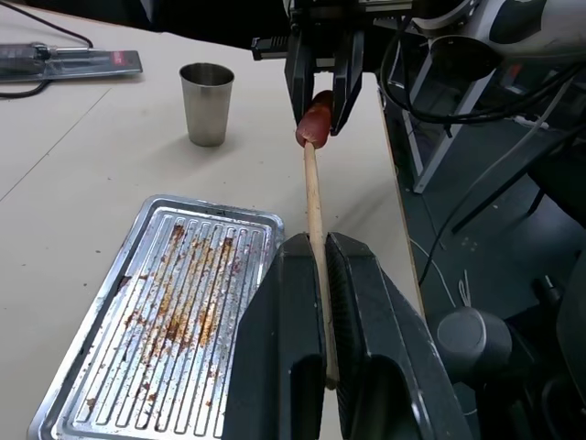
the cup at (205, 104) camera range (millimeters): 409
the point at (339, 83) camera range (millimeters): 207
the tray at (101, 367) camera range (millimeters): 247
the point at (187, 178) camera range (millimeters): 412
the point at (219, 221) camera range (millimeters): 367
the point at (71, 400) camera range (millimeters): 228
